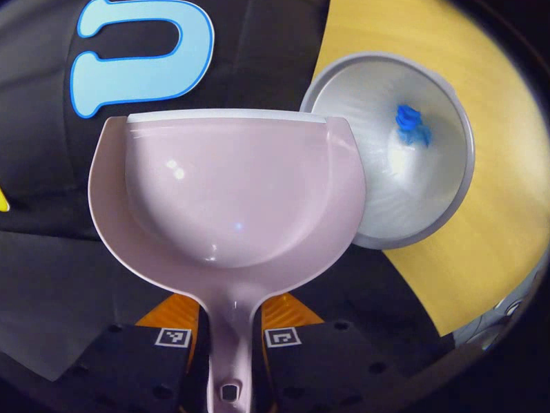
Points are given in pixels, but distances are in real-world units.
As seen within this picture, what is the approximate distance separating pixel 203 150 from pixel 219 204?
0.125ft

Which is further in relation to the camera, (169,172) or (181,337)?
(169,172)

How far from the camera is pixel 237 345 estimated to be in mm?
95

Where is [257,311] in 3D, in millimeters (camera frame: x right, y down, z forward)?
(-6, 60, 100)

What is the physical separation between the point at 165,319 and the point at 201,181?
0.090 m

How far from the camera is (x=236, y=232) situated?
0.130 m

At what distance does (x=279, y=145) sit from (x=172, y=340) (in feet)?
0.428

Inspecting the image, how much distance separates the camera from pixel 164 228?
0.121 m

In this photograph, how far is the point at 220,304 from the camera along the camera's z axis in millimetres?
103

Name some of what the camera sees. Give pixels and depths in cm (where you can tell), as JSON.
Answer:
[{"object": "yellow wooden counter", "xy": [504, 174]}, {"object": "pink dustpan", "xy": [228, 188], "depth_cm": 12.9}]

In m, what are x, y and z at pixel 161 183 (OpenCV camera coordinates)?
(-0.068, -0.016, 0.121)

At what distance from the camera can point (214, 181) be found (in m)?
0.127

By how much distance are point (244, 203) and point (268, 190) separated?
1.7 cm

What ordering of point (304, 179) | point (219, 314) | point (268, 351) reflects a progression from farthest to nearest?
point (304, 179) → point (219, 314) → point (268, 351)

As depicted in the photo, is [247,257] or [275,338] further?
[247,257]

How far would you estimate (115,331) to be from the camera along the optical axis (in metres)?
0.057

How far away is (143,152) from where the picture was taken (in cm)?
11.8

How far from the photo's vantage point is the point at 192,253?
0.124 meters
